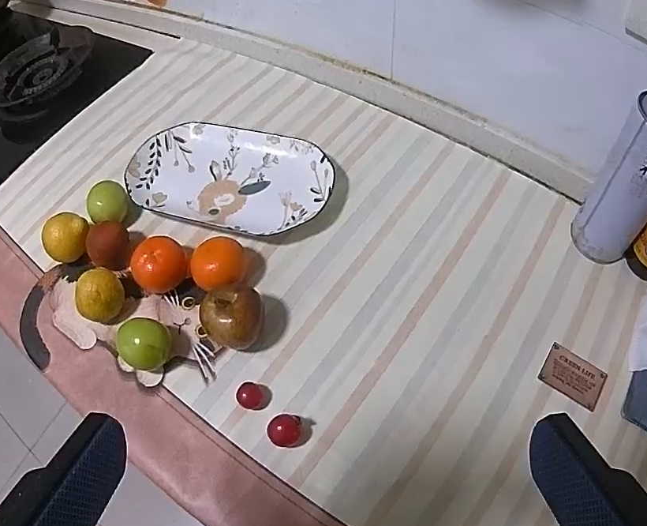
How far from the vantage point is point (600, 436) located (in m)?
0.419

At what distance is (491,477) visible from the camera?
41.0cm

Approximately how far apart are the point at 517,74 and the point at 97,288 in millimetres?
528

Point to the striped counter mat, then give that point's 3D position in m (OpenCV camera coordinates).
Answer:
(410, 247), at (0.098, -0.018, 0.547)

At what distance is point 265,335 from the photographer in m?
0.498

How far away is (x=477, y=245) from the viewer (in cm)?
54.6

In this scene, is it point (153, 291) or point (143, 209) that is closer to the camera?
point (153, 291)

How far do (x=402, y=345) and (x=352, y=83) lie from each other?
0.391 m

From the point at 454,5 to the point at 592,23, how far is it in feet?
0.527

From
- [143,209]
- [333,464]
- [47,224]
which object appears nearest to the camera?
[333,464]

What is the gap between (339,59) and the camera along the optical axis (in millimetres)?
668

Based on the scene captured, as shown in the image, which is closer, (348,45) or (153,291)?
(153,291)

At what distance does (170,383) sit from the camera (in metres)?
0.473

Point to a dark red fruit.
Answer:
(108, 245)

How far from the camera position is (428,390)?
460 mm

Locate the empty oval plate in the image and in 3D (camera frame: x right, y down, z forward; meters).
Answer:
(237, 188), at (-0.107, -0.093, 0.596)

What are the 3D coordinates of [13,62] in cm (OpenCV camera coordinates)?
(-61.4, -40.1, 76.6)

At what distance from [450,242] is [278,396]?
10.21 inches

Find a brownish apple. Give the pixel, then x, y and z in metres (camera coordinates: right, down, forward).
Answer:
(230, 316), at (-0.087, 0.050, 0.451)

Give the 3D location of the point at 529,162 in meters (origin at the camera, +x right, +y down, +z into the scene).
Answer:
(0.265, -0.131, 0.584)

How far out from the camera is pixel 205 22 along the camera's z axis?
0.758 meters
